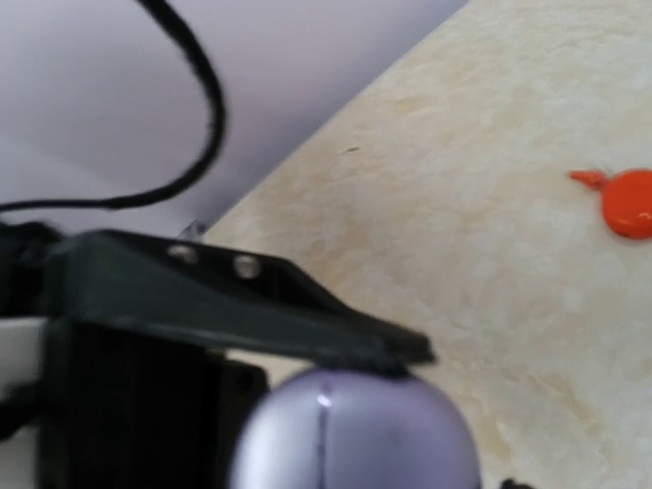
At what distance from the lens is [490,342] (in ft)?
1.088

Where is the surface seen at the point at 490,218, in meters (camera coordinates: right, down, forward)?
(0.131, -0.020, 0.390)

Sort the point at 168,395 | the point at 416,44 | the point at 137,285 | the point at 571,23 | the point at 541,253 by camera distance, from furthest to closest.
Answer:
the point at 416,44 → the point at 571,23 → the point at 541,253 → the point at 168,395 → the point at 137,285

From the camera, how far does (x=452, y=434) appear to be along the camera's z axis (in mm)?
94

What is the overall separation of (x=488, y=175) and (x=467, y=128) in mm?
70

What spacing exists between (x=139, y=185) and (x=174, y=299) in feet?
1.971

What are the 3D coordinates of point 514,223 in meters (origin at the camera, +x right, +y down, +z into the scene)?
(0.144, -0.016, 0.372)

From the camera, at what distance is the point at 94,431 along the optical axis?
0.122 meters

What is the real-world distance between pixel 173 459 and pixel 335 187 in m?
0.422

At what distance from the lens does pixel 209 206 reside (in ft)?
2.330

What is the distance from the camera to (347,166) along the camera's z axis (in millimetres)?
549

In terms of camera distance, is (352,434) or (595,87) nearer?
(352,434)

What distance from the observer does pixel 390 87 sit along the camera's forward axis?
588 millimetres

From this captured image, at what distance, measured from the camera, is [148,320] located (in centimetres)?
10.7

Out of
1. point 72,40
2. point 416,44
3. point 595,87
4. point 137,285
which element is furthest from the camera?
point 416,44

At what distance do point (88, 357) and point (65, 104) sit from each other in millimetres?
552

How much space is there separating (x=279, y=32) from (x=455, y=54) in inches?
8.41

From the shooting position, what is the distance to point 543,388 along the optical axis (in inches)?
11.47

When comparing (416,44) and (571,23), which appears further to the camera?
(416,44)

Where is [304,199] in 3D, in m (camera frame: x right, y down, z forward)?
(-0.018, -0.050, 0.565)

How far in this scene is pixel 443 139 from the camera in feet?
1.564

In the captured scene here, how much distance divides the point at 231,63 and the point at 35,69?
0.234 metres

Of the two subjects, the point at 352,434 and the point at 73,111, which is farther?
the point at 73,111
